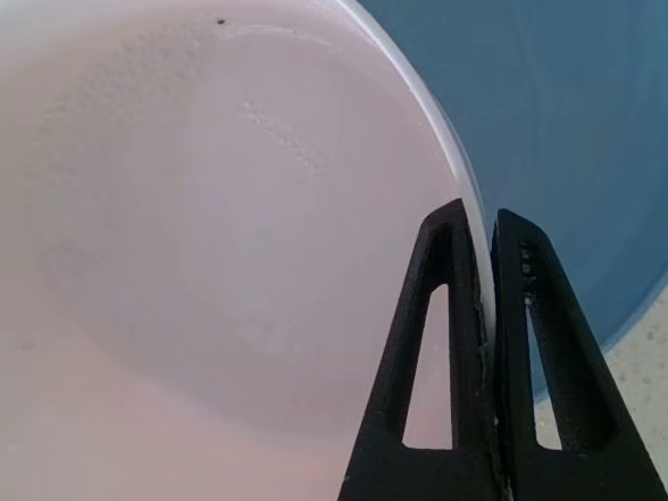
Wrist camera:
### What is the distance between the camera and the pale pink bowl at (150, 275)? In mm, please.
188 mm

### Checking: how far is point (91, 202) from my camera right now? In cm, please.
18.4 cm

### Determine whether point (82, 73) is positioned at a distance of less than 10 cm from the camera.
No

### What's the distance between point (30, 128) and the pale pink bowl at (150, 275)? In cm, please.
4.3 cm

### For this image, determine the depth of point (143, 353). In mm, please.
189 mm

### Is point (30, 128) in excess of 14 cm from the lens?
Yes

